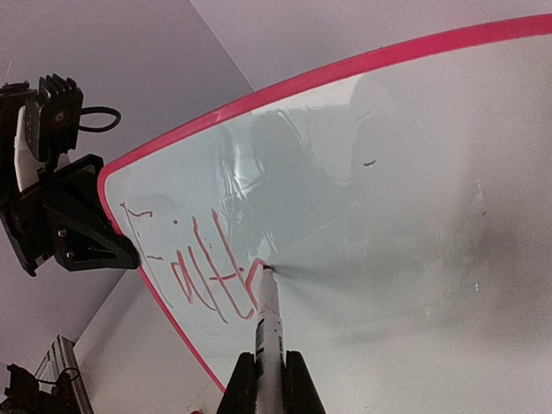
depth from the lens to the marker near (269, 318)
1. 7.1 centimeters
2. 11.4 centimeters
2
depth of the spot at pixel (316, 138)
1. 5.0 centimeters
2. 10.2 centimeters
2
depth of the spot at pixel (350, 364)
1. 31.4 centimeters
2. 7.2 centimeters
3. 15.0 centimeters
3
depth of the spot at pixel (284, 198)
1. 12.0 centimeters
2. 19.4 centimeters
1
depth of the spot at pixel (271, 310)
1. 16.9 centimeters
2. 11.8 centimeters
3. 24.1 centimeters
2
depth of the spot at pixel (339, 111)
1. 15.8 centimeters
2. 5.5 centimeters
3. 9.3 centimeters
3
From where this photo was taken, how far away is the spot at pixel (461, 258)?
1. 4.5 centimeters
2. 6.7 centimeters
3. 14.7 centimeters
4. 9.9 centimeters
4
